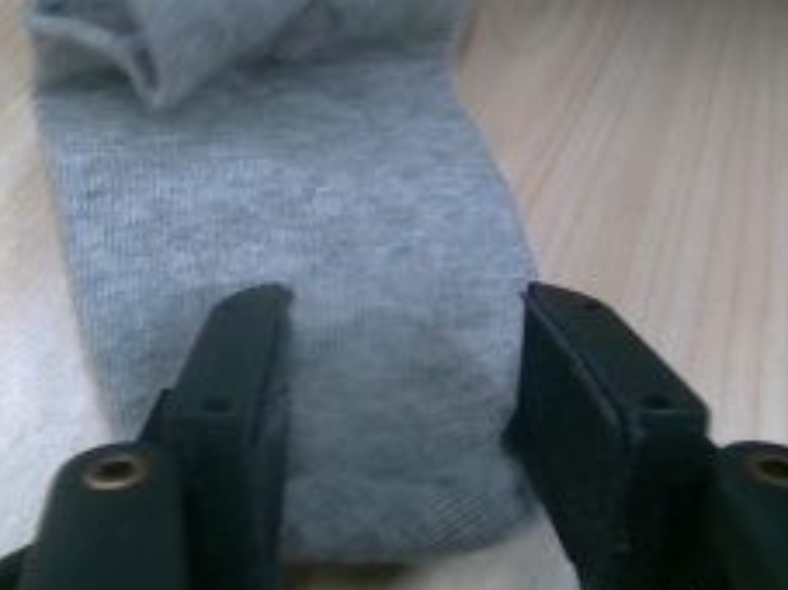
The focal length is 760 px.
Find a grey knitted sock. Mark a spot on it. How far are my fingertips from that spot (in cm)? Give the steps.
Where the fingertips would meet: pixel (398, 348), depth: about 11.4 cm
Grey knitted sock: pixel (265, 144), depth: about 11.3 cm
Forward = object depth - fingertip depth = 11.3 - 11.4 = -0.1 cm
Right of the fingertips: about -2.0 cm
Down from the fingertips: about -3.1 cm
Total distance = sqrt(forward^2 + right^2 + down^2) = sqrt((-0.1)^2 + (-2.0)^2 + (-3.1)^2) = 3.7 cm
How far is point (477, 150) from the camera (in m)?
0.123
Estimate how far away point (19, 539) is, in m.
0.098
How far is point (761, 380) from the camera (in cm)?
13.7
